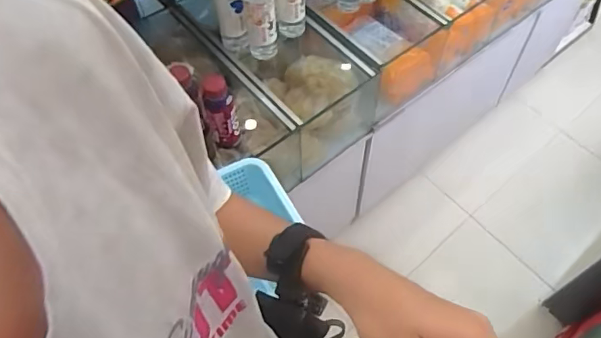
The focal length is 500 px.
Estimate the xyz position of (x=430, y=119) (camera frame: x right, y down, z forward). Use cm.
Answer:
(47.7, -17.9, 179.6)

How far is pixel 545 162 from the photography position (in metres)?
1.85

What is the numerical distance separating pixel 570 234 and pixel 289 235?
64.32 inches

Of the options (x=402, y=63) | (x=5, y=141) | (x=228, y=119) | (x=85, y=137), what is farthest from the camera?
(x=402, y=63)

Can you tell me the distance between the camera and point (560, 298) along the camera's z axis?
1.48 metres

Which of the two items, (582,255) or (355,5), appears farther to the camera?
(582,255)

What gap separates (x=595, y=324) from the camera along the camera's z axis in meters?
1.25

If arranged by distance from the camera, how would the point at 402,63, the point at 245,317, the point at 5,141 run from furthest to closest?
the point at 402,63 → the point at 245,317 → the point at 5,141

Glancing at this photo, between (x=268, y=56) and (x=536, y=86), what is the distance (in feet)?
4.49

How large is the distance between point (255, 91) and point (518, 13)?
0.87 m

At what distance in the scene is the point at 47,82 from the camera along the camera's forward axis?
0.780 feet

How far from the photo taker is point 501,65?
1807 millimetres

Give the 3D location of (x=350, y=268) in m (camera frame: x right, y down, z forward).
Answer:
(0.038, 0.075, 0.379)

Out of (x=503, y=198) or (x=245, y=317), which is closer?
(x=245, y=317)

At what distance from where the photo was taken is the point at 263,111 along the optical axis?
1.12m

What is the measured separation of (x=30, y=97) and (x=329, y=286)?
23.5 cm

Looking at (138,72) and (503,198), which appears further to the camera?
(503,198)

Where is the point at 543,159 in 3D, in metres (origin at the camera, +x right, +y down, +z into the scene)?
(0.938, -0.034, 1.856)

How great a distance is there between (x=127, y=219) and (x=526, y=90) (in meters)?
2.02

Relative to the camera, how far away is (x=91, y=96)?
0.840 ft

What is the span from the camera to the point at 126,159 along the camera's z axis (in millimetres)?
274

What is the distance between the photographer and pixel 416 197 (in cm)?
178.0

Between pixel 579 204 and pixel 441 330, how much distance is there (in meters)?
1.72
